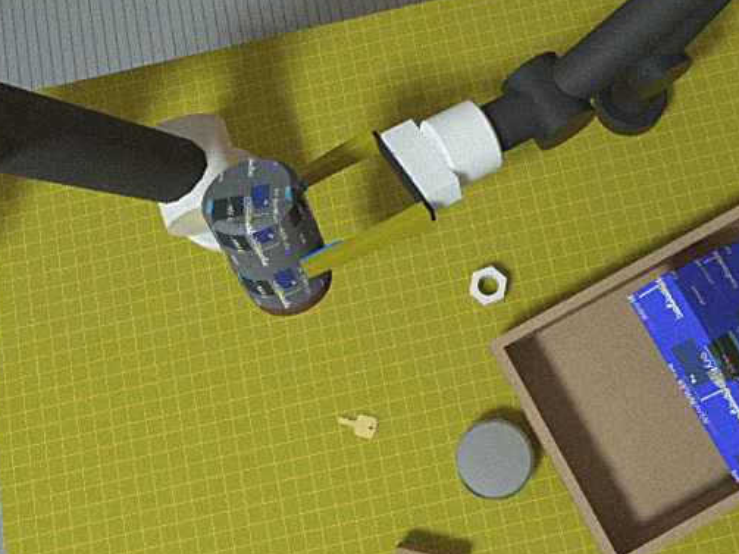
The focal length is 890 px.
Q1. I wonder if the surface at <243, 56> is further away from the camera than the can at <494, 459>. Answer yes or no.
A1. yes

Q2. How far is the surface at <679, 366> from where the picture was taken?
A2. 863 mm

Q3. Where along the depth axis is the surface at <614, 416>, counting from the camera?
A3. 978 mm

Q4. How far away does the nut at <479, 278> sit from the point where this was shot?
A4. 1008 mm

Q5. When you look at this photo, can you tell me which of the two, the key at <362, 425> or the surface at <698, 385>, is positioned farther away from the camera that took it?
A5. the key at <362, 425>

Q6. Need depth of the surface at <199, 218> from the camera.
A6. 949 mm

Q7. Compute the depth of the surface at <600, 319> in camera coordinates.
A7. 998 mm

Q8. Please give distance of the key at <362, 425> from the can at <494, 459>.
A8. 155 mm

